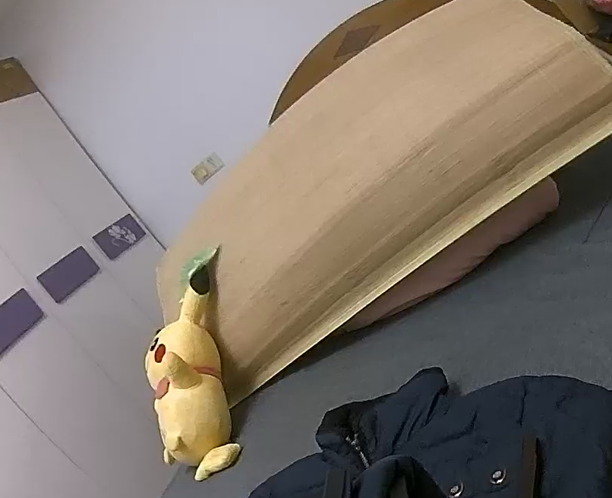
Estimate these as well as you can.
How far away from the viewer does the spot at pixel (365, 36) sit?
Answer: ~1.61 metres
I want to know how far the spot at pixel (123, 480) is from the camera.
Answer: ~1.47 metres
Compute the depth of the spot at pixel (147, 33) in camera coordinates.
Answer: ~1.89 metres
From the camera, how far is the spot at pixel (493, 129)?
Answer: ~0.64 metres
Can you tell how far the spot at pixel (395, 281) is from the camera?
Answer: ~0.77 metres
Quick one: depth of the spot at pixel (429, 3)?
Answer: ~1.46 metres
